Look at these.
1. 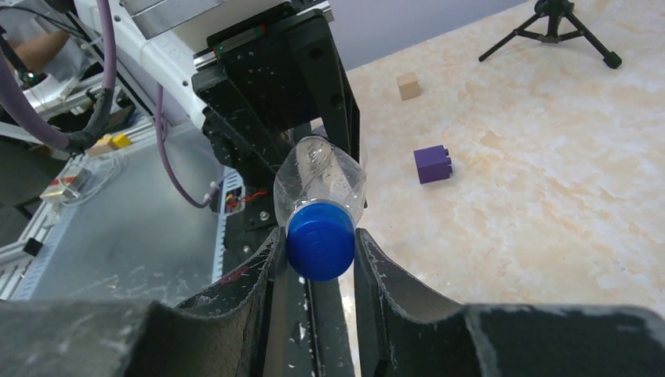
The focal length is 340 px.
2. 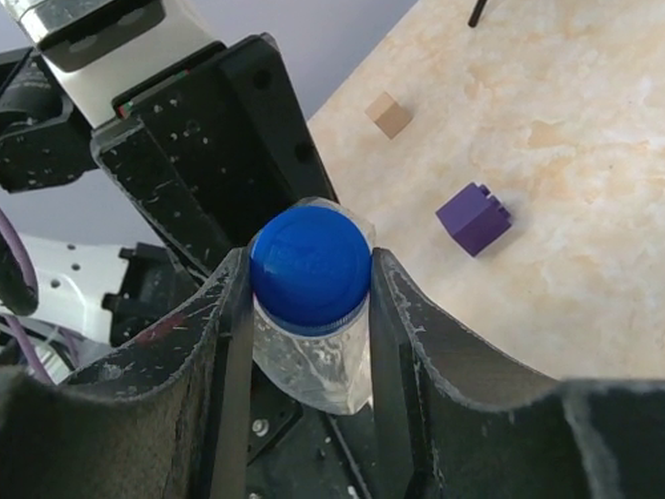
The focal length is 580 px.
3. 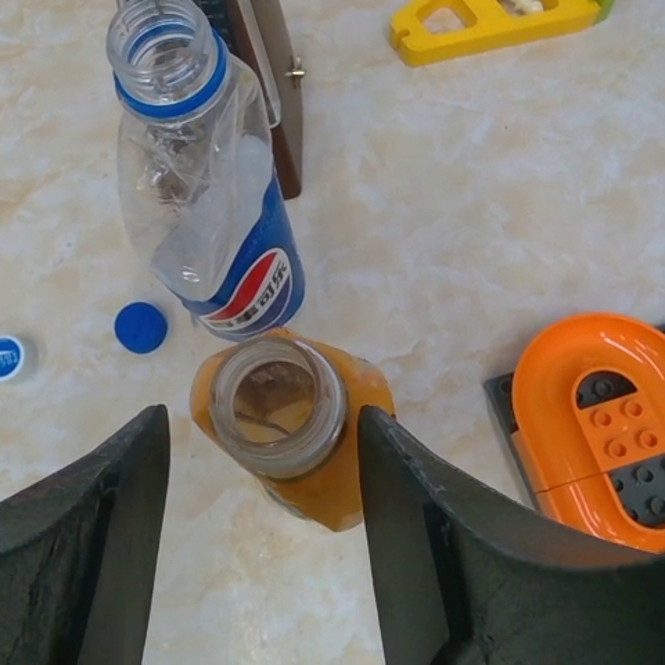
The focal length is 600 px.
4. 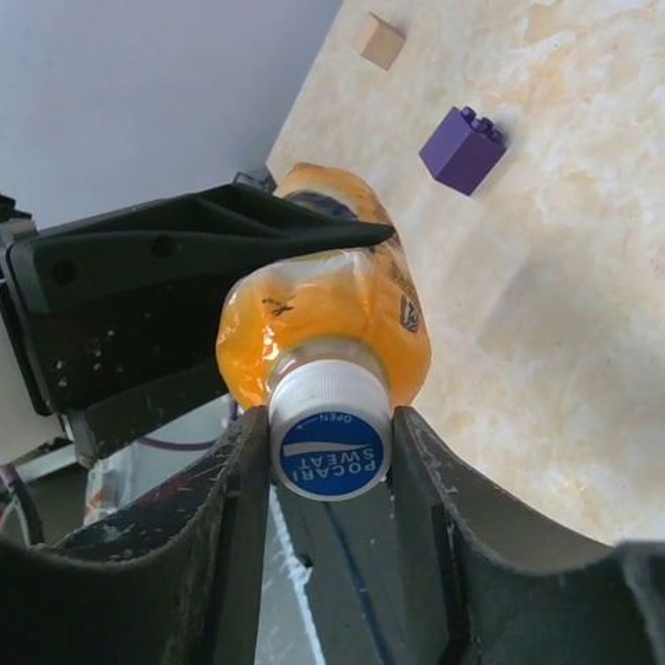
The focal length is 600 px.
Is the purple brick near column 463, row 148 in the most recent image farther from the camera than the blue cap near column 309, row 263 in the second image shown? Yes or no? yes
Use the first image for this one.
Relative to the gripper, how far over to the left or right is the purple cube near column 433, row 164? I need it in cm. 12.9 centimetres to the right
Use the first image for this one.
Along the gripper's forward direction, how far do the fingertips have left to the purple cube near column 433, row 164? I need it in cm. 21.6 centimetres
